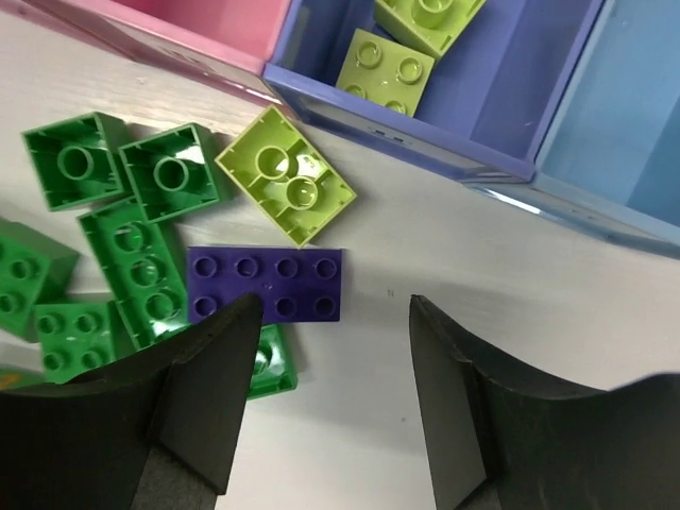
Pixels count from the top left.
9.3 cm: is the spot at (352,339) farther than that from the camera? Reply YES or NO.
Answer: YES
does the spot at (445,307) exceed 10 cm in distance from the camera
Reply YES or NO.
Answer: YES
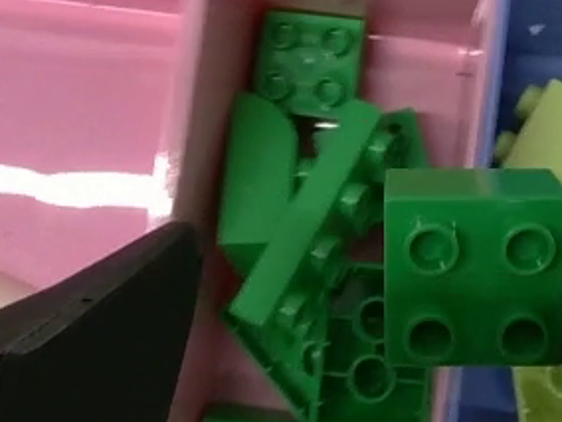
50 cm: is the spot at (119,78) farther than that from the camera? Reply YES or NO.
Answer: NO
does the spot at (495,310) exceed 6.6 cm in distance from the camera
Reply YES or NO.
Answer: YES
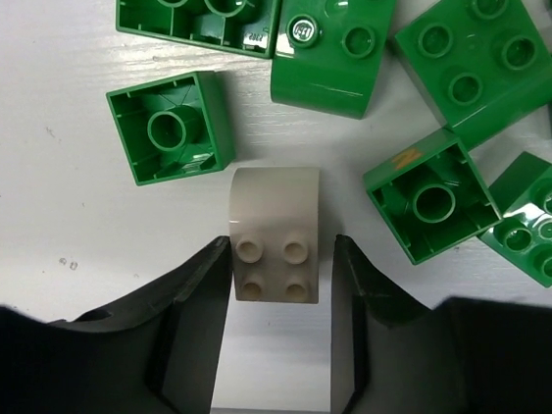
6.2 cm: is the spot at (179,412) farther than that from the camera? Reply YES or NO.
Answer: YES
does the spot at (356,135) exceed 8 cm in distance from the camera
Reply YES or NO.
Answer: YES
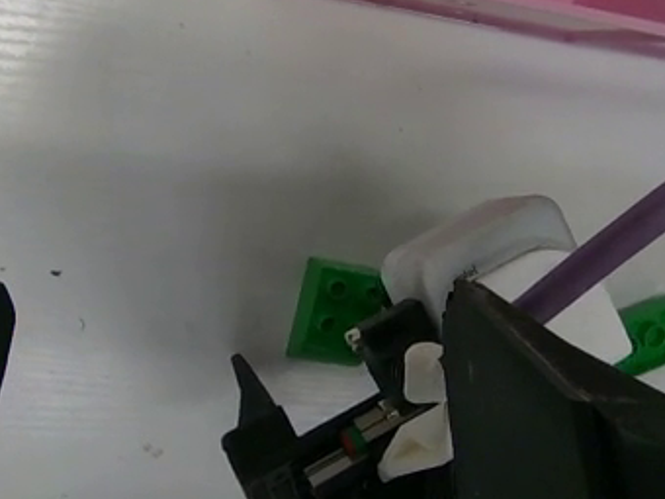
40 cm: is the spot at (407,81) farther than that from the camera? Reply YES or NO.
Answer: NO
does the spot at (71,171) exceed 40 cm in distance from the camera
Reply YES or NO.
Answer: NO
